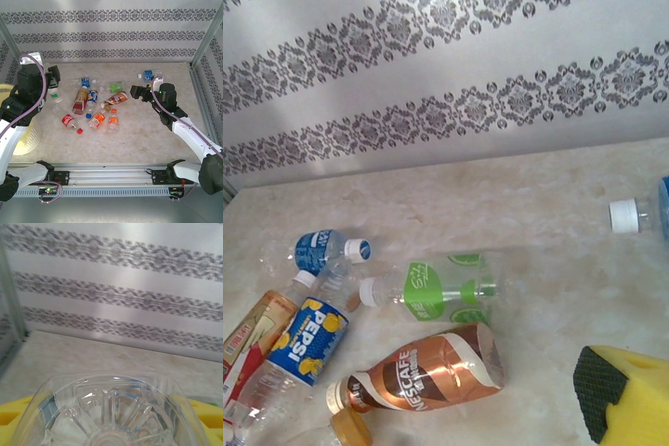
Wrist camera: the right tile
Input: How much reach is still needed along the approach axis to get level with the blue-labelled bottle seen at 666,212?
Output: About 20.9 cm.
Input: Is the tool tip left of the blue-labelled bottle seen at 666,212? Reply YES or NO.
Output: YES.
